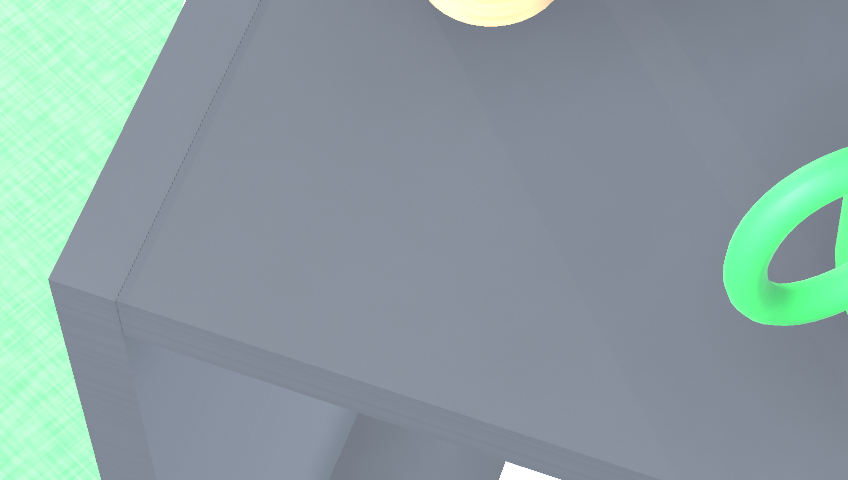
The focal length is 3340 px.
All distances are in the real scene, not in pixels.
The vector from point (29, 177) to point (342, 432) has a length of 165 mm.
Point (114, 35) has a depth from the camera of 1217 mm.
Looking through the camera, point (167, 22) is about 1219 mm away.
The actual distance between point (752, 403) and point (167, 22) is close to 477 mm.
